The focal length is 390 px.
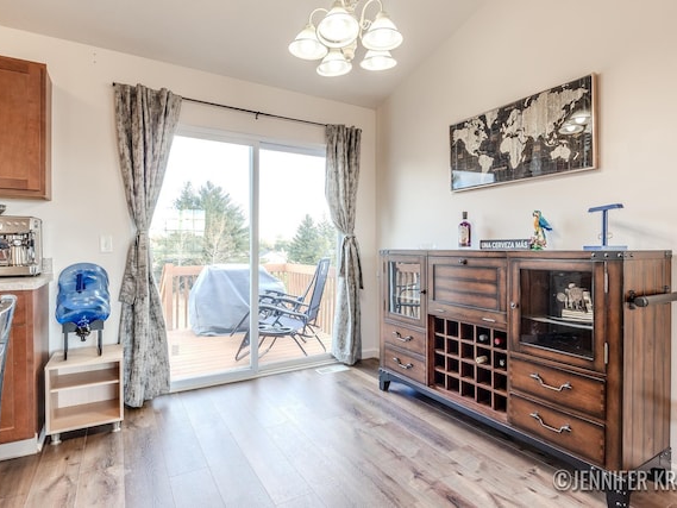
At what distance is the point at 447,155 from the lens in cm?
324

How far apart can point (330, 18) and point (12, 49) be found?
2320mm

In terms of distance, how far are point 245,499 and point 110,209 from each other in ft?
7.21

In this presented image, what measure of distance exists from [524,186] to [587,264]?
3.22 feet

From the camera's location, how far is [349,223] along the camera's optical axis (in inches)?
153

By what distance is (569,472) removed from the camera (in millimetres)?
1983

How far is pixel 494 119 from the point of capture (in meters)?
2.80

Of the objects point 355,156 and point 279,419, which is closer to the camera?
point 279,419

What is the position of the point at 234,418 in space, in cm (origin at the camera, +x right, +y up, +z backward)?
(-70, -112, -265)

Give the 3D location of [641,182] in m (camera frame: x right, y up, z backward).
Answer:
(1.61, 0.38, -2.04)

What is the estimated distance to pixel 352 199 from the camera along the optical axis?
3906 mm

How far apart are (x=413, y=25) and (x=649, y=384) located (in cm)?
280

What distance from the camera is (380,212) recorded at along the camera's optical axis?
4100mm

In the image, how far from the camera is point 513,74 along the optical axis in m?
2.70

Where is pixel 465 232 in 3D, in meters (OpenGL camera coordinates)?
(0.98, 0.16, -2.96)

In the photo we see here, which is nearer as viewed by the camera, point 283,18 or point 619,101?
point 619,101

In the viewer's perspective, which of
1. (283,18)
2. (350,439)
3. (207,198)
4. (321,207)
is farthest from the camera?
(321,207)

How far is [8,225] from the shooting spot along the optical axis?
229 cm

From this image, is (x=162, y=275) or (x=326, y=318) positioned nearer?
(x=162, y=275)

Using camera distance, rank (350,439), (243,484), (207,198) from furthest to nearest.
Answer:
(207,198)
(350,439)
(243,484)

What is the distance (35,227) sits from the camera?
2.36m

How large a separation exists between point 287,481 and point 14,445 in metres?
1.56

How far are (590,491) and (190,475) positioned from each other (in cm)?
197
